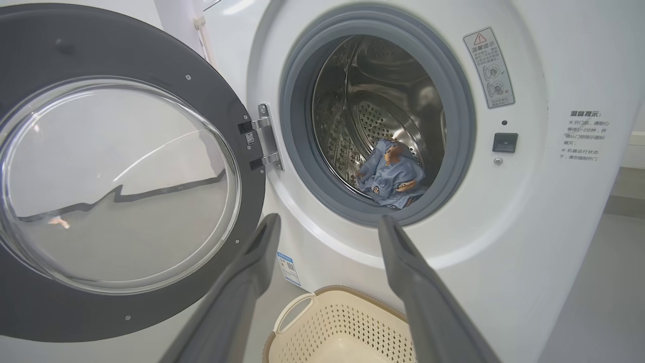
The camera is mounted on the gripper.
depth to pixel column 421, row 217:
381 mm
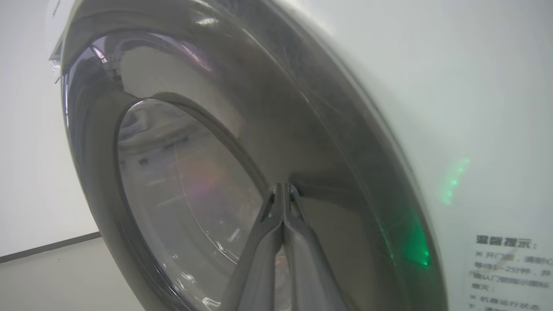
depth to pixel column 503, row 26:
71 mm
